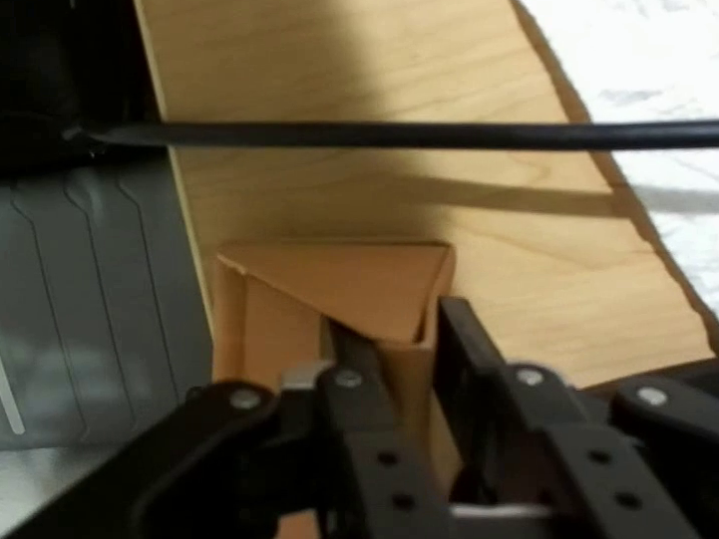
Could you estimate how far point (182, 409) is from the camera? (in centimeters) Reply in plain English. Seen from the camera, point (182, 409) lies at a depth of 11.5 centimeters.
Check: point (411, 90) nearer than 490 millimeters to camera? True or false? true
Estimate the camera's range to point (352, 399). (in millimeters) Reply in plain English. The camera sees point (352, 399) at a depth of 123 millimeters.
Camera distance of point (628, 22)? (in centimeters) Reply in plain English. From the lens, point (628, 22) is about 19.3 centimeters away.
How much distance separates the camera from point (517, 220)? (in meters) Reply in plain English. The camera sees point (517, 220) at a depth of 0.211 meters.
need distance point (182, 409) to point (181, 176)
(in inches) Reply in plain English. The real-world distance between point (182, 409) and point (181, 176) is approximately 3.9 inches.
